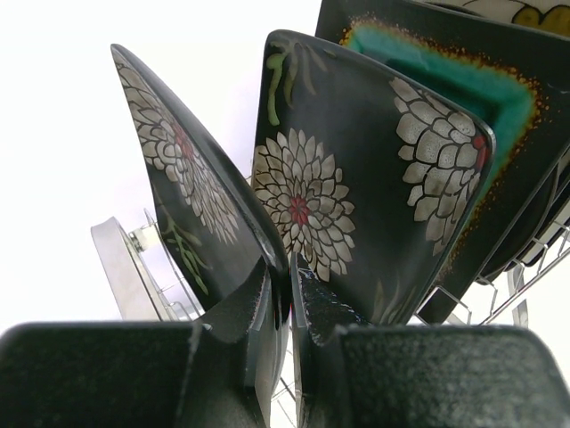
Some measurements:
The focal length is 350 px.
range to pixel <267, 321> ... 3.3 in
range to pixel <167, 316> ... 9.6 in
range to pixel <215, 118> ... 18.3 in
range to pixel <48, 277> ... 20.2 in
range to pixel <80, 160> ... 16.8 in
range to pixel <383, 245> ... 9.6 in
